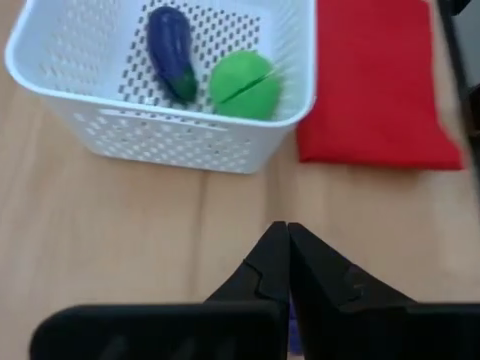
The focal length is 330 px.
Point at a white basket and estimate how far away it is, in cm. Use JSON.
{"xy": [76, 59], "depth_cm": 20.4}
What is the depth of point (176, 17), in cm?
24.0
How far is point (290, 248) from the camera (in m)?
0.085
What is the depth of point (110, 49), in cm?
25.0
